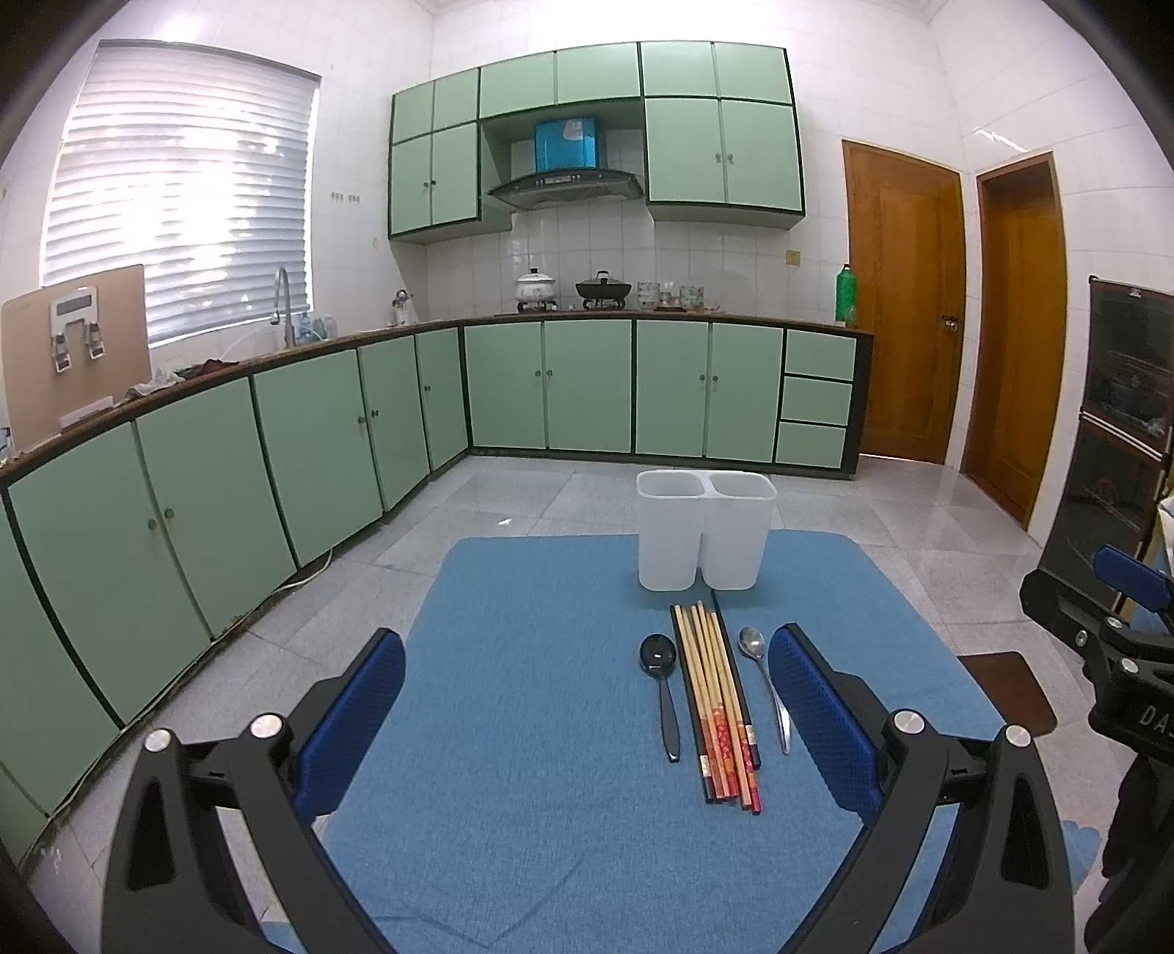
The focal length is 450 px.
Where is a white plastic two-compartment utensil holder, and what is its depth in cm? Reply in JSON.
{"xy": [711, 518], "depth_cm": 46.5}
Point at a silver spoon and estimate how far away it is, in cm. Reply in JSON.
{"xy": [752, 643], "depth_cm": 40.9}
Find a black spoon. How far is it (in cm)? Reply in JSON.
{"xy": [658, 654], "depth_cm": 40.2}
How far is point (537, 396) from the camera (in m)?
2.308
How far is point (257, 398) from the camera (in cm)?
107.1
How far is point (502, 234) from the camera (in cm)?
245.0
